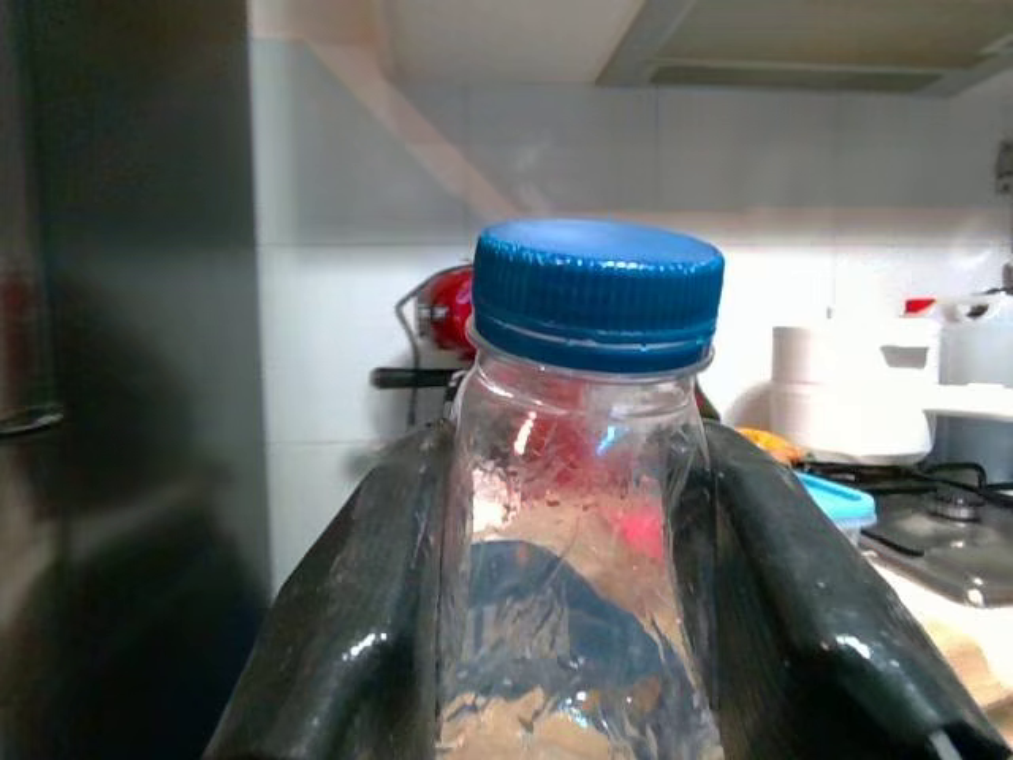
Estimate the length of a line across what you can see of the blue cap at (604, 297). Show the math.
Actual size ≈ 3.0 cm
Edges: (472, 281), (717, 311)
Apparent size = √((717 − 472)² + (311 − 281)²) = 247 px
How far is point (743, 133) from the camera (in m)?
0.942
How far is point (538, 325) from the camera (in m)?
0.073
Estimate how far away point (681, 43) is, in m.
0.803
